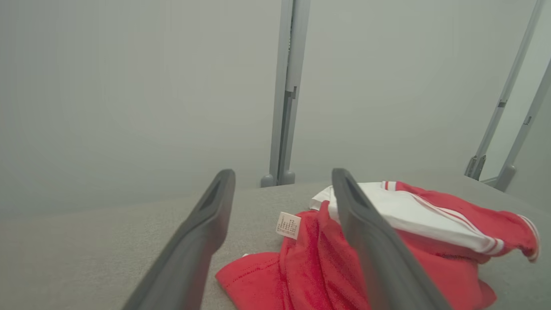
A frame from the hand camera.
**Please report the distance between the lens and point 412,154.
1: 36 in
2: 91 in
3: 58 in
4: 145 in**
1

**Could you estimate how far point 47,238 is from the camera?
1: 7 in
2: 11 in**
2

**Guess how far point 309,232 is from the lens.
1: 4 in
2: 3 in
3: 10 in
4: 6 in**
3

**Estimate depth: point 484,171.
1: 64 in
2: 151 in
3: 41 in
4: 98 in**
3

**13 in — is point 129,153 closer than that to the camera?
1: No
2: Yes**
1

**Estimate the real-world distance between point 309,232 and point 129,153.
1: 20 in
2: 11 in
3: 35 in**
1

